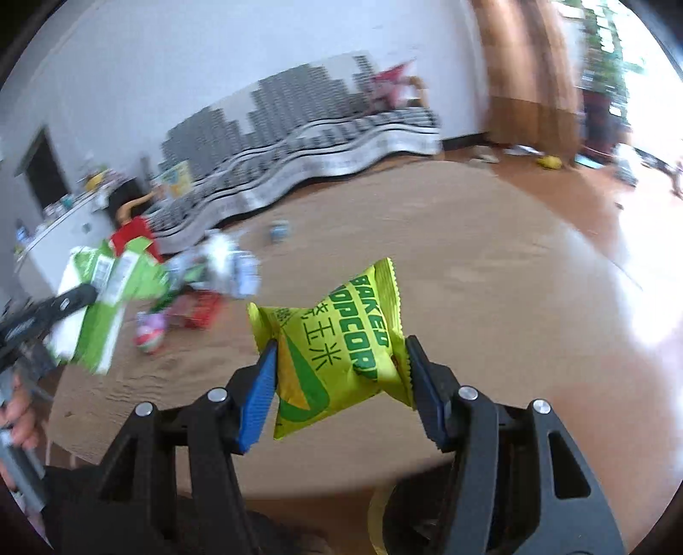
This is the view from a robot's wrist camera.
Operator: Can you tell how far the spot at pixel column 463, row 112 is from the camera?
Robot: The depth of the spot at pixel column 463, row 112 is 156.9 centimeters.
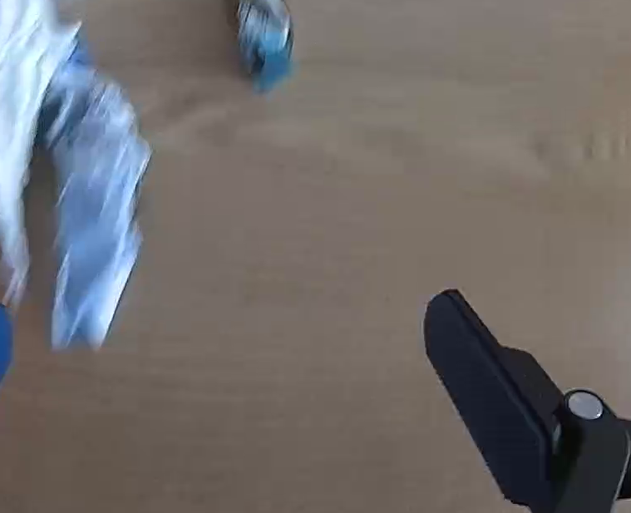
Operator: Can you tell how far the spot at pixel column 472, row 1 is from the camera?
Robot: The depth of the spot at pixel column 472, row 1 is 25.5 centimeters.
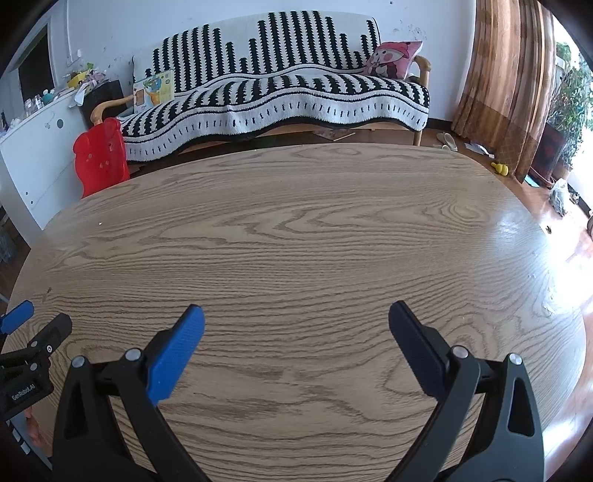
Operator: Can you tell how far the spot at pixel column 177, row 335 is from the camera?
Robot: The depth of the spot at pixel column 177, row 335 is 8.1 centimeters.
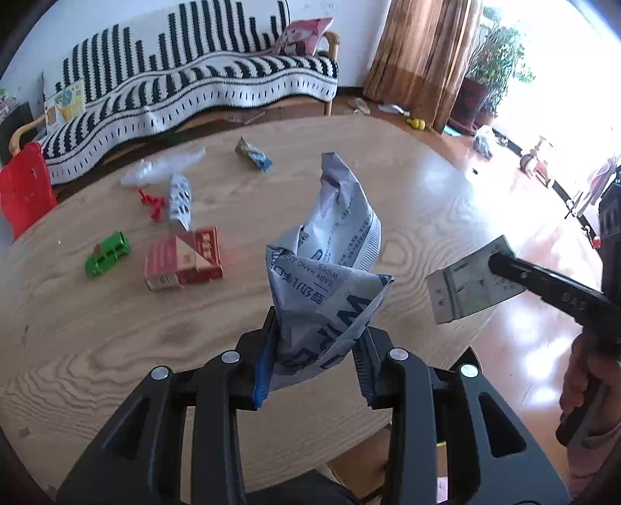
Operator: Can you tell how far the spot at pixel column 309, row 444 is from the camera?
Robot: The depth of the spot at pixel column 309, row 444 is 14.9 centimeters.
